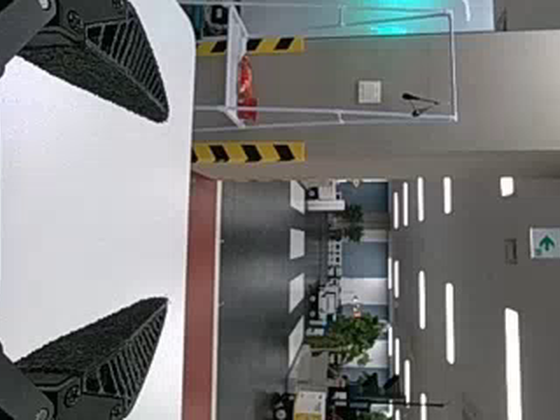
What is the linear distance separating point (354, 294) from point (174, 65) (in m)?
10.495

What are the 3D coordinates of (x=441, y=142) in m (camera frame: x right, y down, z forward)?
(0.868, -0.362, 1.954)

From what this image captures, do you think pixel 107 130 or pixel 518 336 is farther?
pixel 518 336

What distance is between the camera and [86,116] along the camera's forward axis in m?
0.379

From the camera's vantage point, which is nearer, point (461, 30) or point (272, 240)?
point (461, 30)

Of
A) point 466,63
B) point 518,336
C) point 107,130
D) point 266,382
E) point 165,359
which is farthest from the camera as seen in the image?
point 266,382

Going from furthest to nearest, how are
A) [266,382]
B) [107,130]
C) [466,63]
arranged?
[266,382]
[466,63]
[107,130]

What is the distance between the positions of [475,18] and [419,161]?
33.78 inches

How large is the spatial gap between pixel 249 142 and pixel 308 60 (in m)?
0.580

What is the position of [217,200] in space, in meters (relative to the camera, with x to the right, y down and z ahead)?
(-0.498, -0.080, 3.165)

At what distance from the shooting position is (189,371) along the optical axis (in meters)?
2.641

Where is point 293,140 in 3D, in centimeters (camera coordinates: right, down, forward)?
(7.8, -38.7, 212.0)

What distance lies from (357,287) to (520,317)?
717.5 centimetres

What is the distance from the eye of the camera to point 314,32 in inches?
85.65

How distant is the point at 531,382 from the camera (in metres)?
3.192

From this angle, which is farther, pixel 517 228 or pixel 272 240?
pixel 272 240

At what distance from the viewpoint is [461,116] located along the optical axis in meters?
1.943

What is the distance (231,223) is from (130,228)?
3.084 meters

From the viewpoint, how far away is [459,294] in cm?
544.1

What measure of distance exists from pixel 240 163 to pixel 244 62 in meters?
0.569

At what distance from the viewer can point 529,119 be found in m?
1.871

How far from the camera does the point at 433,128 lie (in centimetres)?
196.8

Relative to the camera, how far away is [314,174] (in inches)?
103.23
